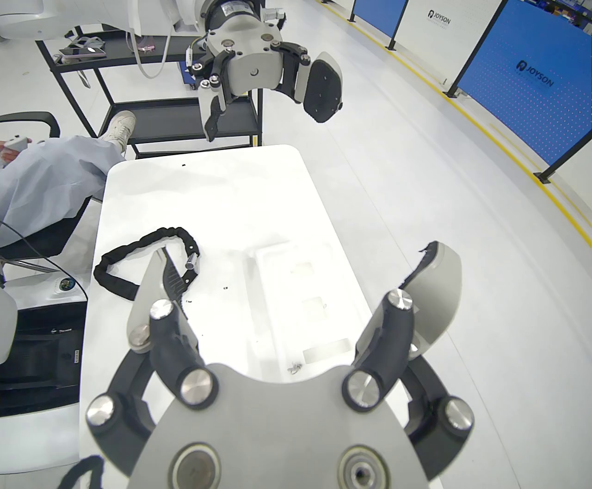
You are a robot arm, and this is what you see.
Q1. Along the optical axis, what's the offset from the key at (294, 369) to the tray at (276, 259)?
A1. by 4.3 inches

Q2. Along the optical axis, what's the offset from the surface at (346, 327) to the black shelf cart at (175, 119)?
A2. by 24.9 inches

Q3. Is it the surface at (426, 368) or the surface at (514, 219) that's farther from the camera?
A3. The surface at (514, 219) sits farther back.

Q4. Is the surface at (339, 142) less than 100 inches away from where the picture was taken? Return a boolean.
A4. true

